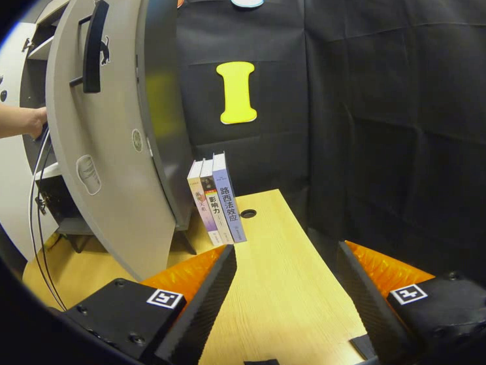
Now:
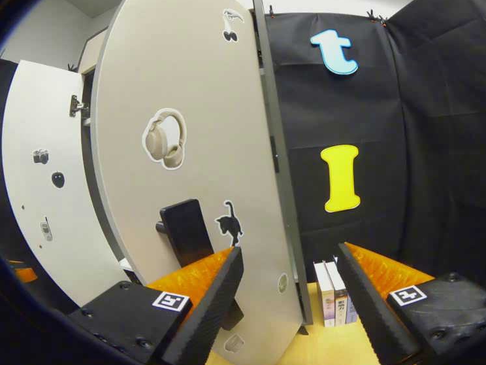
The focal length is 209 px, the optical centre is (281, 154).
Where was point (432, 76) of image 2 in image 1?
[334, 8]
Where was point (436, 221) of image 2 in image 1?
[340, 141]
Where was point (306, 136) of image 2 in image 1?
[205, 55]
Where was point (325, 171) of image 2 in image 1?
[220, 84]
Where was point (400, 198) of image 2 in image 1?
[303, 119]
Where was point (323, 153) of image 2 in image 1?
[219, 68]
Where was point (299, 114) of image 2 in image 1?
[201, 38]
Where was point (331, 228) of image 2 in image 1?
[231, 141]
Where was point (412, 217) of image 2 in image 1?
[317, 139]
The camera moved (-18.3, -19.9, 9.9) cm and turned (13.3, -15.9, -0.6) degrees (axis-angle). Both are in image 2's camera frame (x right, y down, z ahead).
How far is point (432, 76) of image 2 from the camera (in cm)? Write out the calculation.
Same point in image 1: (334, 8)
Lens distortion: too large to triangulate
Estimated depth ≈ 64.5 cm
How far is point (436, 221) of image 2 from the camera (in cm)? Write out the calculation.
Same point in image 1: (340, 141)
Lens distortion: too large to triangulate
Estimated depth ≈ 69.2 cm
